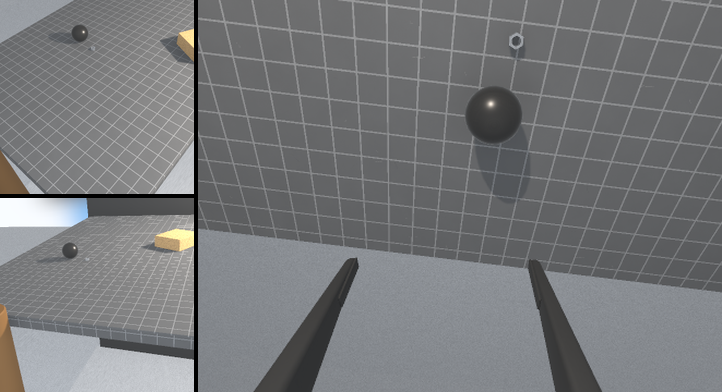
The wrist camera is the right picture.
how much further does the gripper need to advance to be level with the ball
Answer in m. Tell me briefly.
About 0.182 meters, forward only.

how far forward must the claw go to be level with the nut
Answer in m. Tell me briefly.
Around 0.228 meters to go.

lateral delta fingertips to the ball
Answer in m. Tell me briefly.
For the ball: 0.035 meters to the right.

Is the nut left or right of the gripper, and by how much (m)? Answer in a sentence.
It's 0.061 meters to the right.

